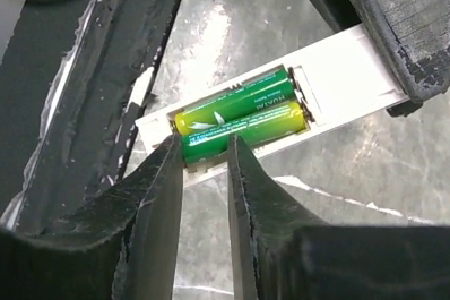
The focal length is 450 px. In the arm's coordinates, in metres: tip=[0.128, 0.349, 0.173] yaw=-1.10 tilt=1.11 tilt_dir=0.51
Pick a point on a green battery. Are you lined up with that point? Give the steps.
Green battery: at (271, 90)
Where the gripper would land if lowered vertically: (204, 147)
Error right in the picture: about 0.022 m
Error up in the picture: about 0.018 m
Picture right, in the arm's axes = (cos(yaw), sin(yaw)) = (cos(-1.10), sin(-1.10)) = (0.454, -0.891)
Picture up, in the arm's axes = (-sin(yaw), cos(yaw)) = (0.891, 0.454)
Move = error right * picture right + error up * picture up = 0.022 * (0.454, -0.891) + 0.018 * (0.891, 0.454) = (0.026, -0.011) m
New position = tip + move = (0.128, 0.349) + (0.026, -0.011) = (0.154, 0.338) m
Distance to move = sqrt(0.026^2 + (-0.011)^2) = 0.028 m
Lined up (within 0.02 m)? 0.028 >= 0.02, so no
